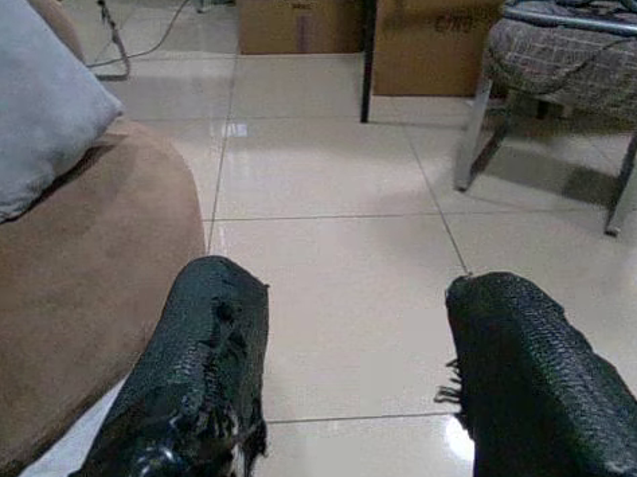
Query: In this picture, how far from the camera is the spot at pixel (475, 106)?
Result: It's roughly 119.9 cm from the lens.
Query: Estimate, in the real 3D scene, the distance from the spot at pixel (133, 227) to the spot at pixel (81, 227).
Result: Roughly 5.4 cm in a straight line.
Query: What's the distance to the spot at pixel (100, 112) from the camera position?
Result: About 68.9 cm from the camera.
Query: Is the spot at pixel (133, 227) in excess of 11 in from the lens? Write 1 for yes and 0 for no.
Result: 1
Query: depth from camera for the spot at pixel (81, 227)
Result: About 59.8 cm.
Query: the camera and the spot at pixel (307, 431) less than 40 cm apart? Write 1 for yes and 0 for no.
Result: 0
